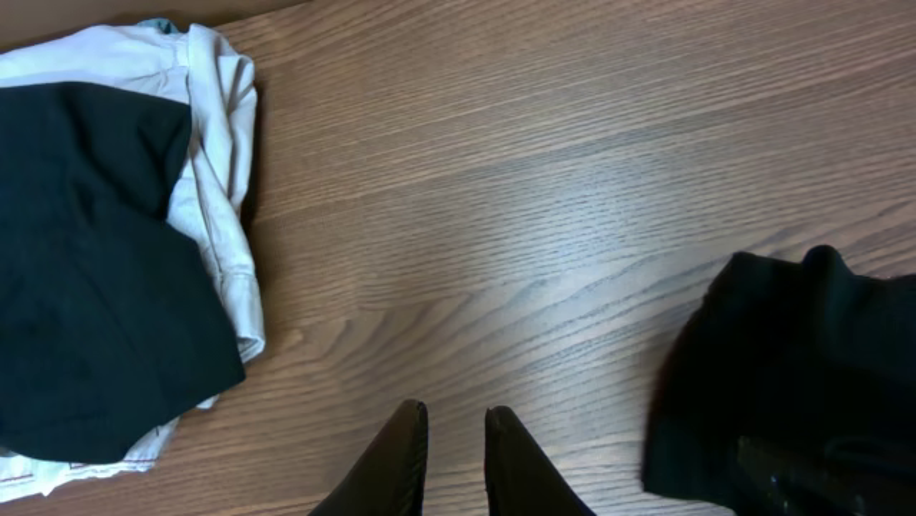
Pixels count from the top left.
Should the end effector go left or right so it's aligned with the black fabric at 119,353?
left
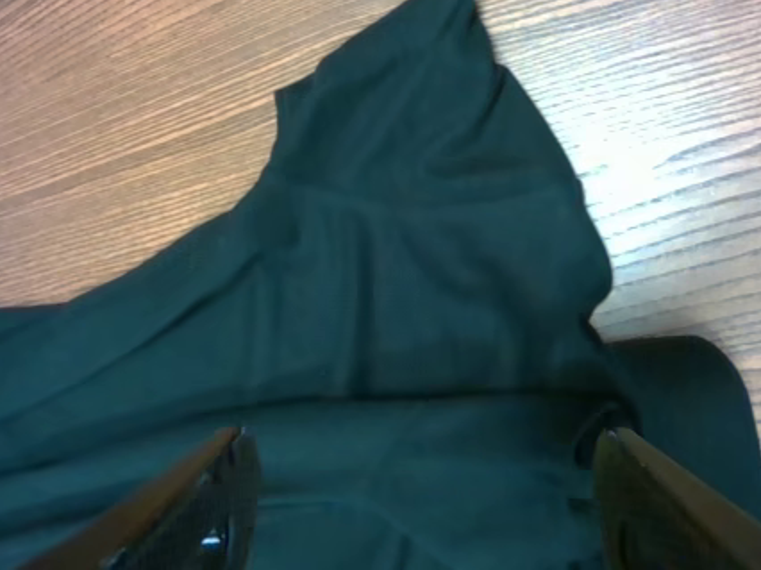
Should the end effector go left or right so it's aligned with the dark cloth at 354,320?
left
